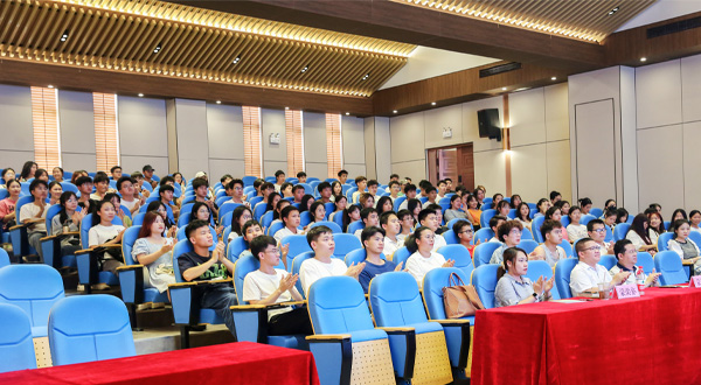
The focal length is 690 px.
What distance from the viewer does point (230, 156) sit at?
13.3 m

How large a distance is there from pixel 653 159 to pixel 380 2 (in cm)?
575

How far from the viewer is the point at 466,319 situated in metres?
4.37

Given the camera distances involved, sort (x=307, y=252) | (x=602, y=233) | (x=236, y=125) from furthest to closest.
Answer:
(x=236, y=125), (x=602, y=233), (x=307, y=252)

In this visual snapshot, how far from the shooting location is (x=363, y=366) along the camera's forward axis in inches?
148

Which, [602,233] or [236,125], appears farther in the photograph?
[236,125]

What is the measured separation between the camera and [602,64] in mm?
11203

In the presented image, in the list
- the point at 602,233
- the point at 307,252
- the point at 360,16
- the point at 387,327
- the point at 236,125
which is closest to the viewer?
the point at 387,327

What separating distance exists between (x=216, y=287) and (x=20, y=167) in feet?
25.8

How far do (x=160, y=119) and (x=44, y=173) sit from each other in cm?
422

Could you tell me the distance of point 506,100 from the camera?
13492 millimetres

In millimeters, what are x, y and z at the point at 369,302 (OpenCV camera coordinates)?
(123, 706, 4402)

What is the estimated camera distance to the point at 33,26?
33.5 feet

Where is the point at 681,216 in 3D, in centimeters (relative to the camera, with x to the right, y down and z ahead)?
(441, 32, 916)

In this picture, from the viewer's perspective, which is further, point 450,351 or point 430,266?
point 430,266

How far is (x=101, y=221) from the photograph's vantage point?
5.89 meters

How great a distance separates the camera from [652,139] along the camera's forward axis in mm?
11273

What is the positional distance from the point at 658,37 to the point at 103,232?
885 cm

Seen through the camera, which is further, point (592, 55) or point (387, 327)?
point (592, 55)

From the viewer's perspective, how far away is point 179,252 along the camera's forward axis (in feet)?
16.1

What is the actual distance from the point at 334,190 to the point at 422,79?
5.29 m

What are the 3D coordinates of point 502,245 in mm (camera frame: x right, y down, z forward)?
(1281, 447, 5781)

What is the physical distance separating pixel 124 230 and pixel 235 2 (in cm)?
298
